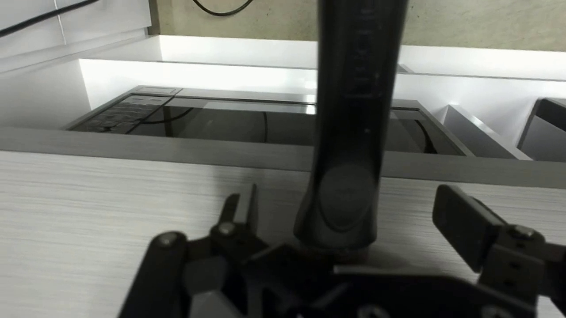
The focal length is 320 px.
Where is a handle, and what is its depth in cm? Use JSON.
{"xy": [353, 133], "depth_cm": 10.4}
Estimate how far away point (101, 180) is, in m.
0.220
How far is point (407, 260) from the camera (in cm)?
22.9
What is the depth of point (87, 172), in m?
0.218
